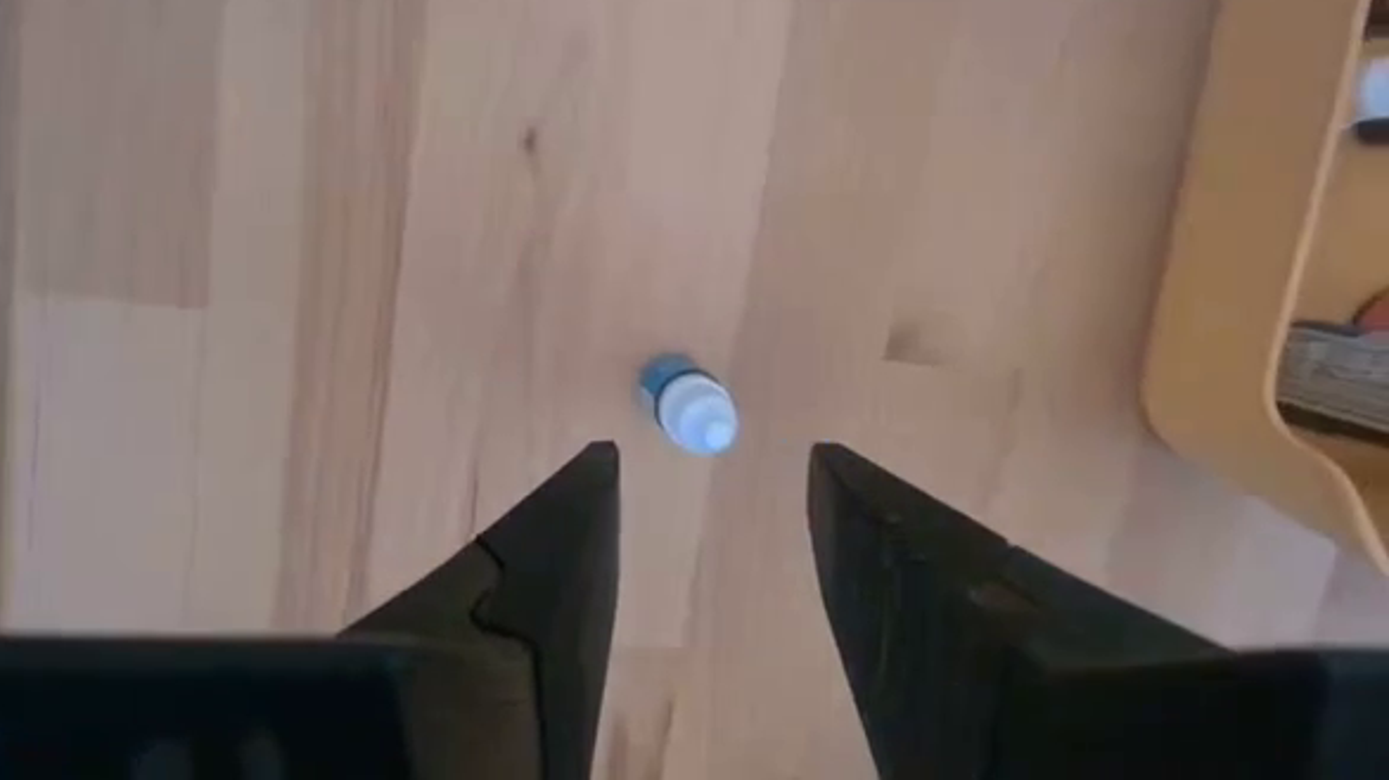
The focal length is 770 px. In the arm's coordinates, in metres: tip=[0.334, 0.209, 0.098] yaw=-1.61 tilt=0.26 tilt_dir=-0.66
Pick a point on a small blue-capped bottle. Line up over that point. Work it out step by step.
Small blue-capped bottle: pixel (690, 404)
Going straight down, the gripper lands at: (613, 366)
Error right in the image ~ 0.014 m
Error up in the image ~ -0.004 m
Image right, in the arm's axes = (cos(yaw), sin(yaw)) = (cos(-1.61), sin(-1.61)) = (-0.039, -0.999)
Image up, in the arm's axes = (-sin(yaw), cos(yaw)) = (0.999, -0.039)
Move = error right * image right + error up * image up = 0.014 * (-0.039, -0.999) + (-0.004) * (0.999, -0.039) = (-0.005, -0.014) m
New position = tip + move = (0.334, 0.209) + (-0.005, -0.014) = (0.329, 0.195) m
Distance to move = sqrt((-0.005)**2 + (-0.014)**2) = 0.015 m
Lined up before the move (within 0.02 m)? 0.015 < 0.02, so yes
